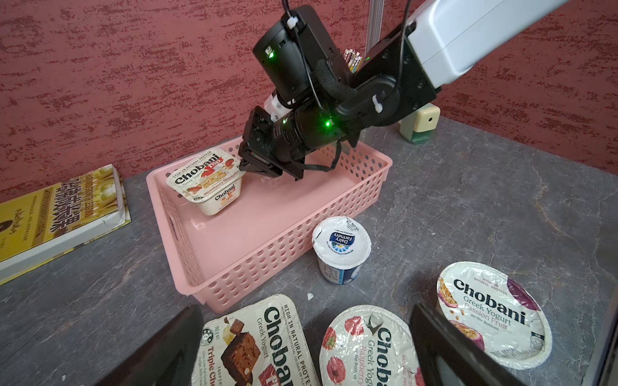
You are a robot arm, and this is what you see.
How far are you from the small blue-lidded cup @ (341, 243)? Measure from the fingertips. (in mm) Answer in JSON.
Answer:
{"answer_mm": 190}
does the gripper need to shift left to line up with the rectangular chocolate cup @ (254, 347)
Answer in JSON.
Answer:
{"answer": true}
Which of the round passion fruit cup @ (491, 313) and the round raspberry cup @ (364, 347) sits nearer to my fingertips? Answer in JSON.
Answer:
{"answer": "round raspberry cup"}
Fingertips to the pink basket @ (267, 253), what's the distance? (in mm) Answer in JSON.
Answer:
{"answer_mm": 197}
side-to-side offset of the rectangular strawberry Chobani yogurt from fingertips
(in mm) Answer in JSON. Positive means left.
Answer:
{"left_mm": 169}
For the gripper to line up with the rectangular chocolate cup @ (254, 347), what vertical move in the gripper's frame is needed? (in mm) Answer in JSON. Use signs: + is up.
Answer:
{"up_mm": -143}
